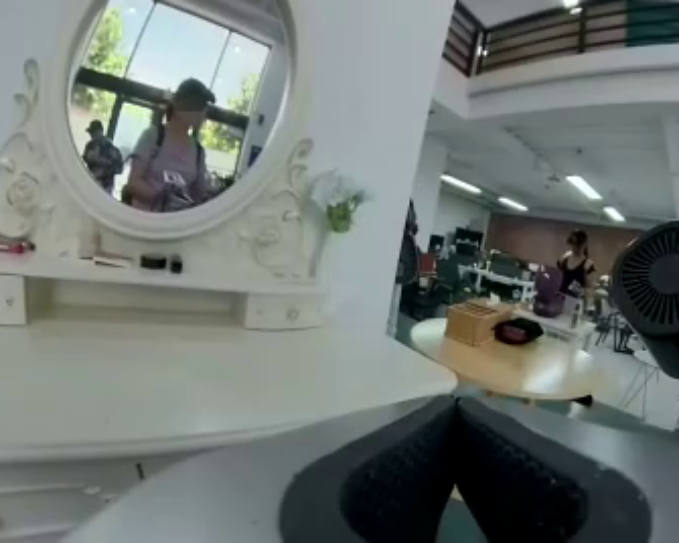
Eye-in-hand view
Compute the depth of point 457,55 in camera coordinates. Tell me briefly. Depth: 284.3 cm.
Compute the depth of point 442,333 in camera coordinates. Tell me briefly. Depth: 92.2 cm.
Compute the depth of point 532,150 in camera coordinates. Tell me briefly. Depth: 356.2 cm.
